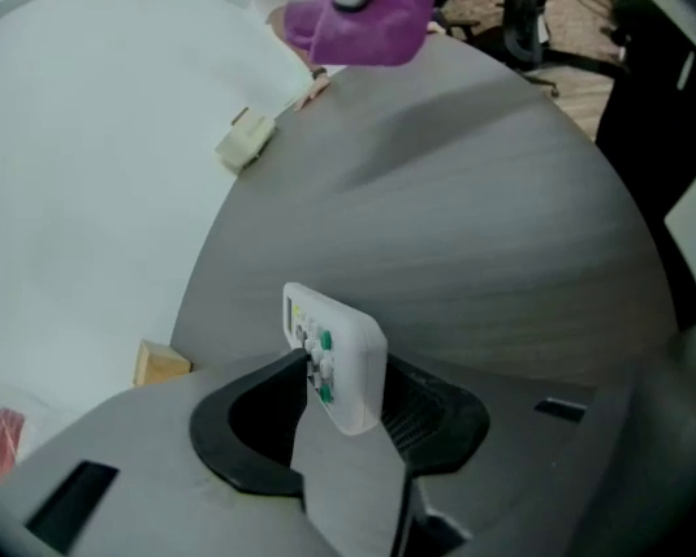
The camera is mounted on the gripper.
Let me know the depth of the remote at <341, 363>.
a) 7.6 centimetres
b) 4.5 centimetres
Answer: a
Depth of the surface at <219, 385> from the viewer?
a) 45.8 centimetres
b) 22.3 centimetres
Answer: b
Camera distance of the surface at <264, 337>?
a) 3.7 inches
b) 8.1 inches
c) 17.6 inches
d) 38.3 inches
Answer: b
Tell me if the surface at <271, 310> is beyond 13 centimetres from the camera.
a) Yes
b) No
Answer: a
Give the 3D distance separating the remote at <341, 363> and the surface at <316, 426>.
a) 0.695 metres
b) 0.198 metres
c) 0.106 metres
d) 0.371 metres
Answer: c
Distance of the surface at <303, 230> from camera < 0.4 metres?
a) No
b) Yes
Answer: b
